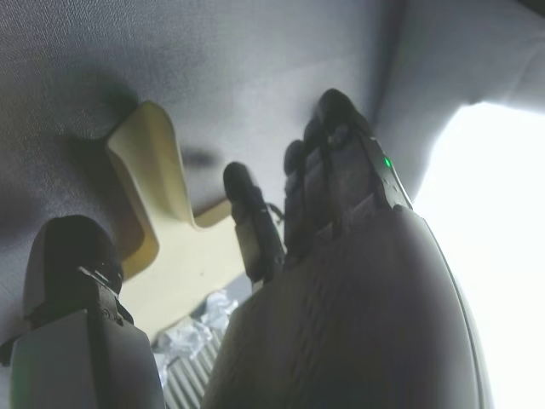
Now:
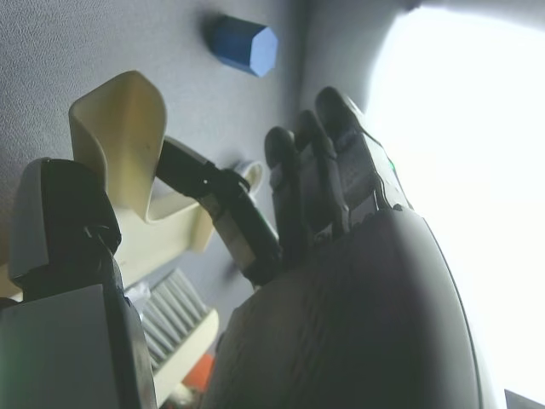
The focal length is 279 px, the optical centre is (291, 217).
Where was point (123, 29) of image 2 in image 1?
[271, 122]
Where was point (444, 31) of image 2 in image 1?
[502, 121]
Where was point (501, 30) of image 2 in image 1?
out of view
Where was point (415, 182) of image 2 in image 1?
[468, 237]
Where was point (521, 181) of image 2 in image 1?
out of view
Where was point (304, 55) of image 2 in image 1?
[375, 125]
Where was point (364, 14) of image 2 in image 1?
[432, 101]
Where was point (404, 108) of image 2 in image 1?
[461, 174]
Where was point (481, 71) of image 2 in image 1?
[533, 153]
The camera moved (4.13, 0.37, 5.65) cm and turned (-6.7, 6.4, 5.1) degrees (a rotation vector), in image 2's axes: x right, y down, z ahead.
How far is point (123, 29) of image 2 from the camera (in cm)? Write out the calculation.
In image 1: (271, 122)
Lens distortion: small
Corrected for the turn = (271, 122) rotated by (6.7, -6.4, -5.1) degrees = (227, 86)
Parallax in x = 227 - 123 = 104 px
Pixels from centre = 227 - 291 = -64 px
Depth = (focal length · move right - pixels from centre · move ahead) / parallax = (279 · 4.13 - (-64) · 5.65) / 104 = (1152.27 - (-361.6)) / 104 = 1513.87 / 104 = 14.6 cm
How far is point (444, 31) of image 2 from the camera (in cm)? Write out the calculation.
In image 1: (502, 121)
Lens distortion: small
Corrected for the turn = (502, 121) rotated by (6.7, -6.4, -5.1) degrees = (455, 75)
Parallax in y = 75 - 31 = 44 px
Pixels from centre = 75 - 217 = -142 px
Depth = (focal length · move down - pixels from centre · move ahead) / parallax = (279 · 0.37 - (-142) · 5.65) / 44 = (103.23 - (-802.3)) / 44 = 905.53 / 44 = 20.6 cm
